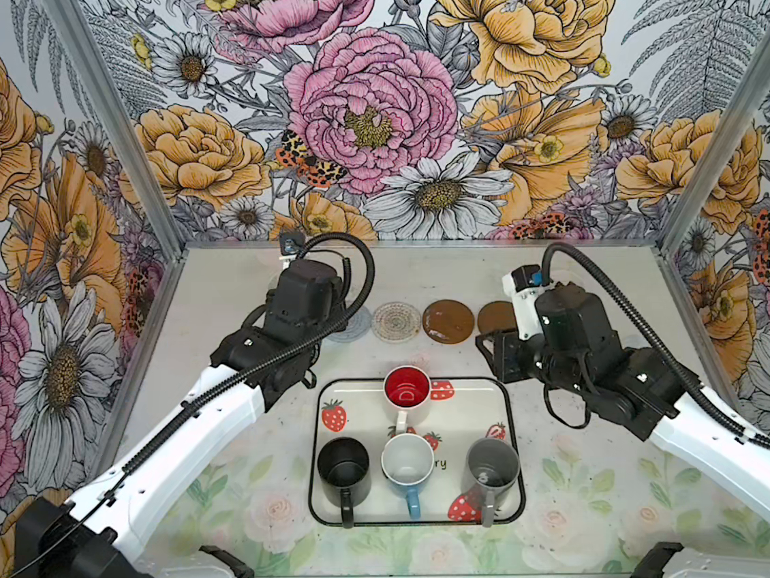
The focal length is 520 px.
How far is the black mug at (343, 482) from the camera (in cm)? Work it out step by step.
Real size ~ 13.2 cm
Opposite edges: (343, 437), (343, 528)
Size in the image = 528 - 437 = 91 px
Depth = focal length * real size / size in the image = 520 * 13.2 / 91 = 75.4 cm
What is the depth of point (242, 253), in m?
1.251
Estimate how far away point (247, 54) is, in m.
0.940
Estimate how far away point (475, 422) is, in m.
0.938
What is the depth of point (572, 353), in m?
0.563
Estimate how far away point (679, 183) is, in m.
1.166
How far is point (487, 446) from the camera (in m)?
0.802
